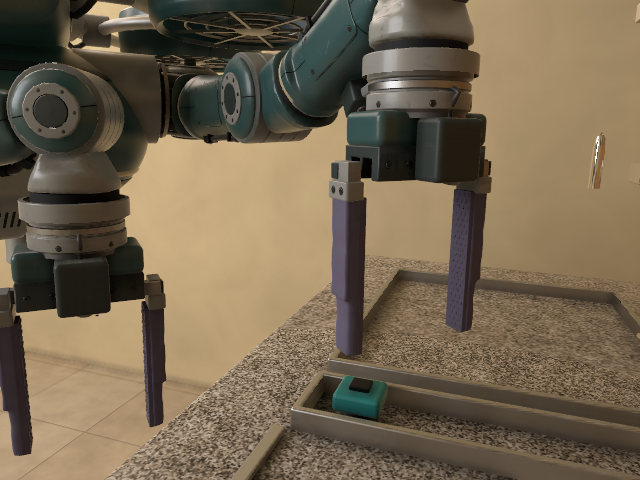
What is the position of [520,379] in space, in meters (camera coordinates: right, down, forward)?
(0.326, 0.227, 0.815)

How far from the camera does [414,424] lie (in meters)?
0.678

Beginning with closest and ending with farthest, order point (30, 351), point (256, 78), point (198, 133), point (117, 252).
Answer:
point (117, 252) → point (256, 78) → point (198, 133) → point (30, 351)

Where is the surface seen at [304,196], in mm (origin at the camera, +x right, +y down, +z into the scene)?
(-68, -191, 2206)

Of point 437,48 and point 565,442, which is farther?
point 565,442

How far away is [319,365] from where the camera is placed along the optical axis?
0.844 metres

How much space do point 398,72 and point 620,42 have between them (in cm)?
185.3

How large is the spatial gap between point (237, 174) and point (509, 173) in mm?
1164

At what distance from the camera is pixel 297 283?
7.528 ft

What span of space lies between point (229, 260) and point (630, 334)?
68.23 inches

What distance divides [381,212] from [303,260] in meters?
0.422

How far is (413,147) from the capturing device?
0.292 m

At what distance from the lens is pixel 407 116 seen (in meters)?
0.285

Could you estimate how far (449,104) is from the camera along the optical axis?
282 millimetres

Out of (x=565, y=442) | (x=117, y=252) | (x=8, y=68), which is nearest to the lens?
(x=117, y=252)

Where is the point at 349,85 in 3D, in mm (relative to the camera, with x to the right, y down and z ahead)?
(22, -114, 370)

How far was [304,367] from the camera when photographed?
835mm

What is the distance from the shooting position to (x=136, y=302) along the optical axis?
2.611 metres

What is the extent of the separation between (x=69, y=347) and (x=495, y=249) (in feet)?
7.659

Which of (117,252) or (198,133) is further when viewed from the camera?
(198,133)

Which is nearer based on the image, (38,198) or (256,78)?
(38,198)

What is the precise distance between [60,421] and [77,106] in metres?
2.351

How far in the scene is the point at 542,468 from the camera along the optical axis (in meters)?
0.562
